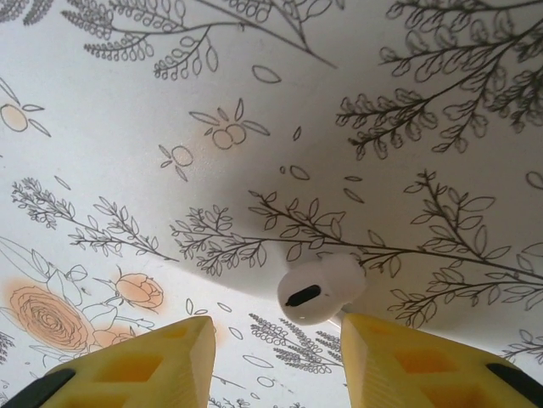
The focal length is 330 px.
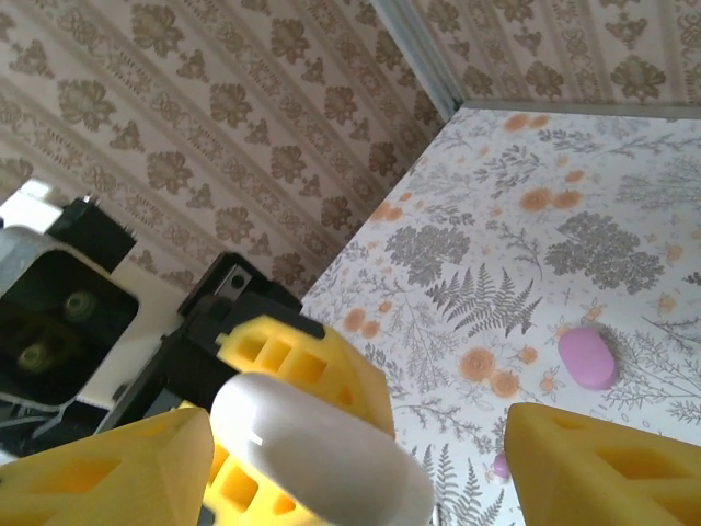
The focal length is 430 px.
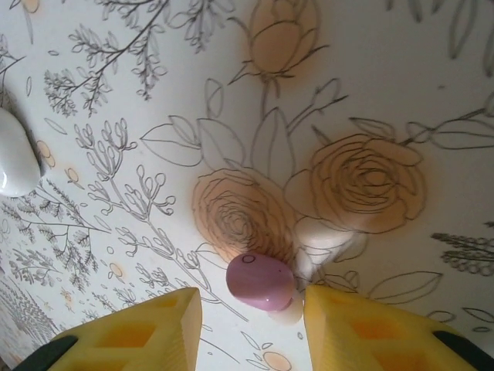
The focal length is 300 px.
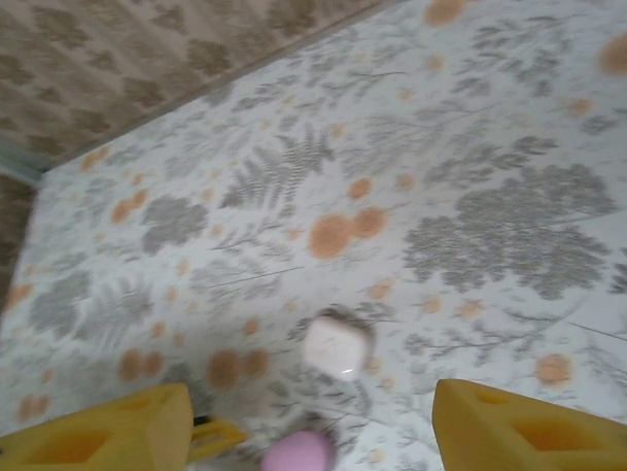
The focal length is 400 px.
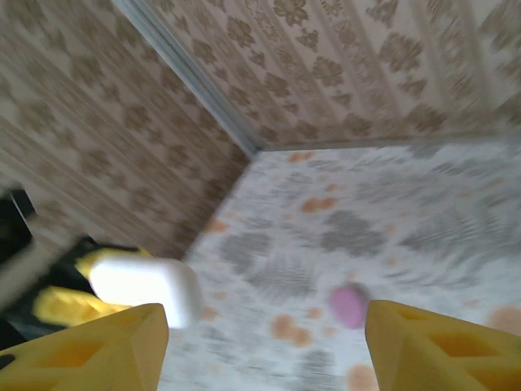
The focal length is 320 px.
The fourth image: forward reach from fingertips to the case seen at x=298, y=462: 140 millimetres
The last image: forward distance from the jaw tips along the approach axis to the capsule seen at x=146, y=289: 56 millimetres
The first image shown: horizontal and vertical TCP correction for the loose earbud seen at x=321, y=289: right 11 millimetres / up 15 millimetres
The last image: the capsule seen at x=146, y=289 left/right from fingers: left 59 millimetres
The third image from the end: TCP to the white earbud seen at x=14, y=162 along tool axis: 57 millimetres
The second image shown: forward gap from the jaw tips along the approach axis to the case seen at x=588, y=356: 247 millimetres
